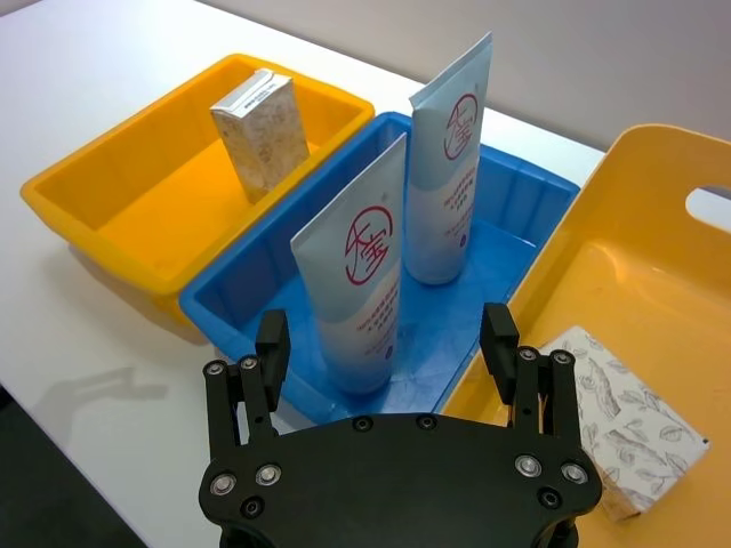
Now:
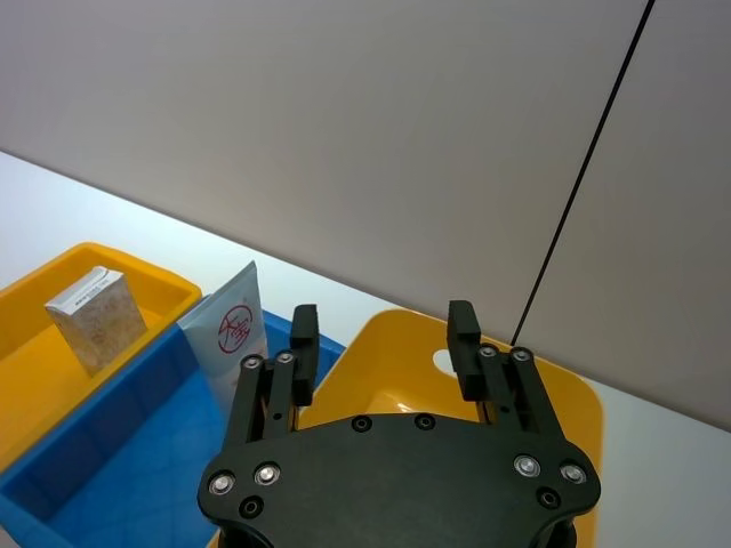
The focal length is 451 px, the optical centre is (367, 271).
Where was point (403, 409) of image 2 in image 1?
[620, 265]
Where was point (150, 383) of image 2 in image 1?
hidden
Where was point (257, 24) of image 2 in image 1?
out of view
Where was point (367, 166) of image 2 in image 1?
out of view
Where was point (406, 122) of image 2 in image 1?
out of view
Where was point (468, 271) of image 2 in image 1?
out of view
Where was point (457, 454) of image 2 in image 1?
on the gripper
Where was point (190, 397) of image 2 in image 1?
hidden
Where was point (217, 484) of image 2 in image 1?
on the gripper
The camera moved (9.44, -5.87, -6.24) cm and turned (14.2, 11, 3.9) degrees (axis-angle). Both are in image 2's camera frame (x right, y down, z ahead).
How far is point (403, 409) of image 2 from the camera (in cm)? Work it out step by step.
Same point in image 1: (620, 265)
Lens distortion: small
Without the rotation = (620, 265) rotated by (-14.2, -11, -3.9) degrees = (523, 361)
Disparity in x = 523 - 403 = 120 px
Pixels from centre = 523 - 367 = 156 px
Depth = (focal length · move right - pixels from centre · move ahead) / disparity = (451 · 9.44 - 156 · (-6.24)) / 120 = (4257.44 - (-973.44)) / 120 = 5230.88 / 120 = 43.6 cm
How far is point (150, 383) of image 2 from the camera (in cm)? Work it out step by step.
Same point in image 1: hidden, so can't triangulate
Depth ≈ 40.3 cm
